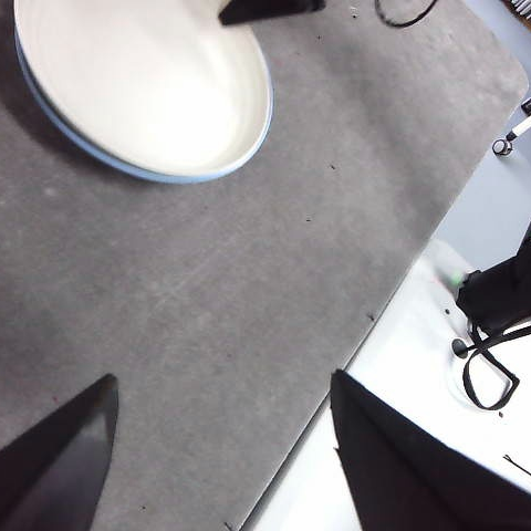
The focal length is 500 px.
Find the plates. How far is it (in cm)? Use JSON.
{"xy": [146, 77], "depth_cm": 42.7}
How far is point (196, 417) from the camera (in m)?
0.35
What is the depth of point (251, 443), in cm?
36.1
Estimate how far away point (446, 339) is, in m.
0.49
